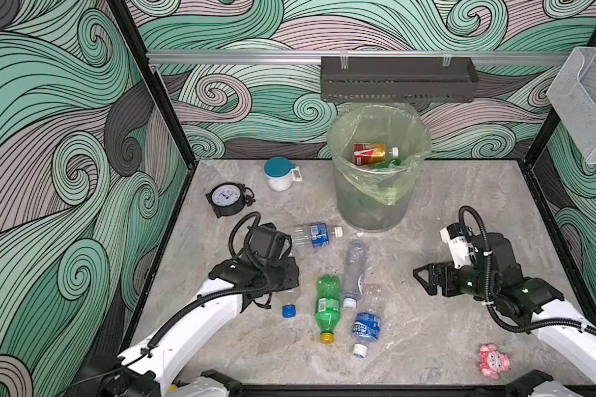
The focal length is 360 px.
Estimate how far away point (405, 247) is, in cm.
101.4
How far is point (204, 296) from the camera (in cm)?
52.6
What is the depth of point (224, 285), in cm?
56.7
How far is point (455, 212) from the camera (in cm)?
109.6
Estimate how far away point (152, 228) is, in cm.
104.5
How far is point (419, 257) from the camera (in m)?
1.000
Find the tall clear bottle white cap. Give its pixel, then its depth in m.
(358, 256), 0.983 m
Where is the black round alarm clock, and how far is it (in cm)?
(226, 198), 109.3 cm
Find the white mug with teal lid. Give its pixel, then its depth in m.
(280, 173), 1.102 m
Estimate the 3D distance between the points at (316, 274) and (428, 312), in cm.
30.5
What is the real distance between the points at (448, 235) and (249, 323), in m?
0.526
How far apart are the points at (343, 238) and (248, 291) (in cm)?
46.7
